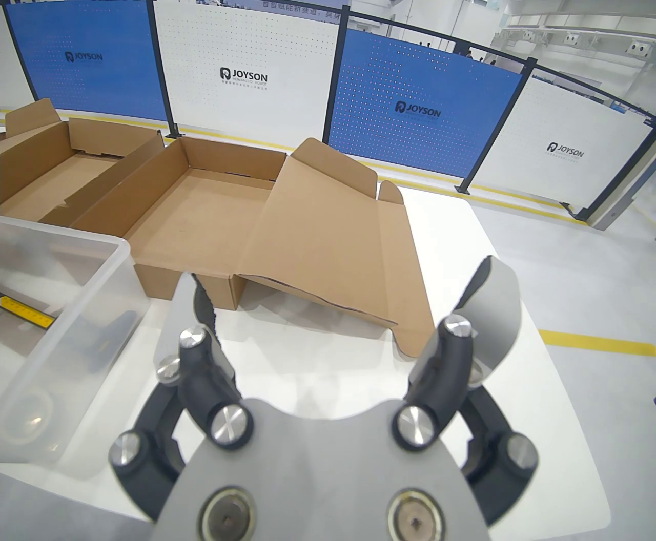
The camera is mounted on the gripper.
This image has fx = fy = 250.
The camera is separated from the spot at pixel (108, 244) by 0.235 m.
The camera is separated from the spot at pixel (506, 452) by 0.061 m.
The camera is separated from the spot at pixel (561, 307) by 1.471 m.
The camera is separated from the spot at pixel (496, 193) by 2.440 m.
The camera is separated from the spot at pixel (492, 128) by 2.064 m.
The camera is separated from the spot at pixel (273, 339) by 0.290 m.
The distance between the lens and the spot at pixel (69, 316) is 0.181 m.
